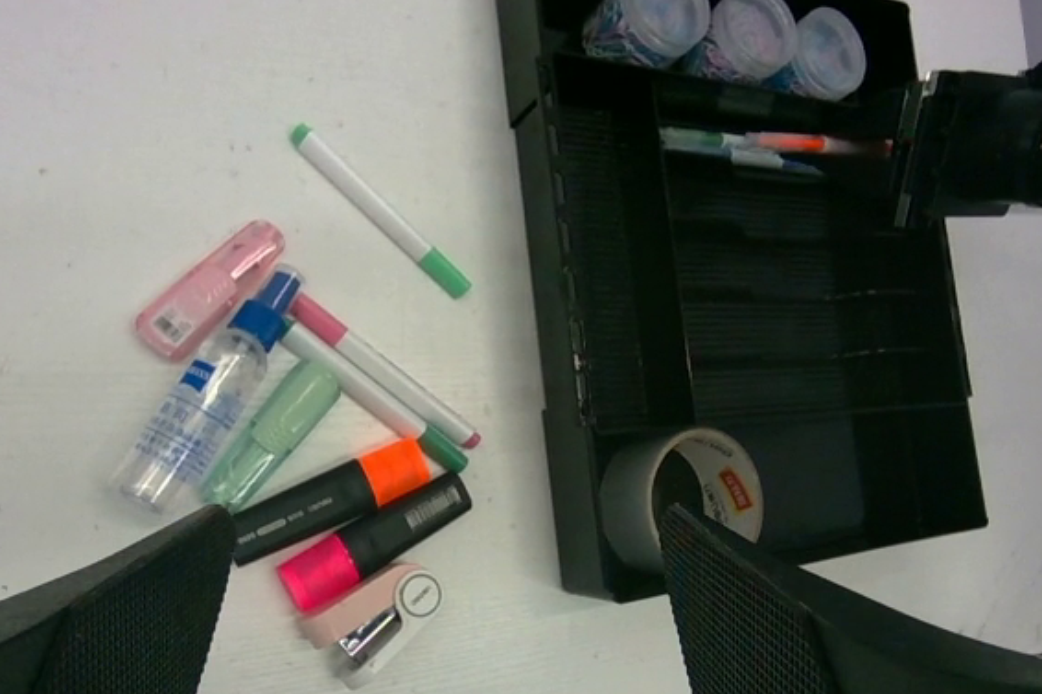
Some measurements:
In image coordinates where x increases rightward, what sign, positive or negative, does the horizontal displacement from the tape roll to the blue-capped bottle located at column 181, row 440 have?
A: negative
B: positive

A

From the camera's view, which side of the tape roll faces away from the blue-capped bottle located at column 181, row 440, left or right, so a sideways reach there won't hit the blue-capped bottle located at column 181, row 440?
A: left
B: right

B

